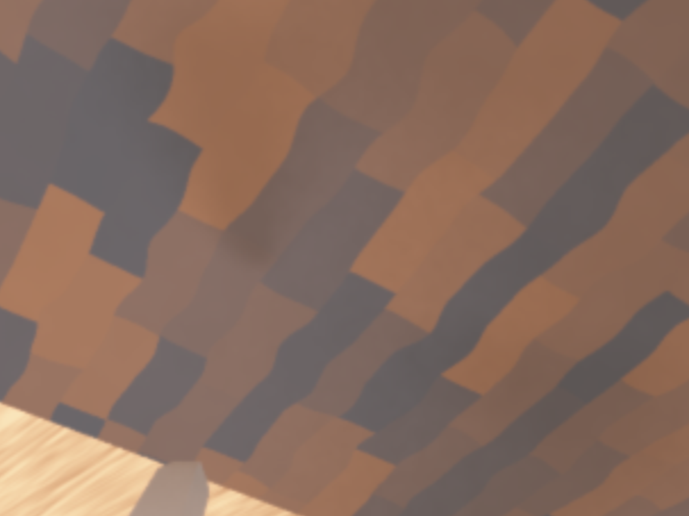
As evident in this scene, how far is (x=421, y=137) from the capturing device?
0.475ft

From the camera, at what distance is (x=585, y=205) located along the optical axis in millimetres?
148

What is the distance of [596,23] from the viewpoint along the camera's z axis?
12.6 centimetres

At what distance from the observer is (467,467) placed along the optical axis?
20.4 cm

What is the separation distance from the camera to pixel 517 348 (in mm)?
175

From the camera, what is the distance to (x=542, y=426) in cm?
19.0

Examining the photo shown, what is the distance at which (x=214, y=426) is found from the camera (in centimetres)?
20.6
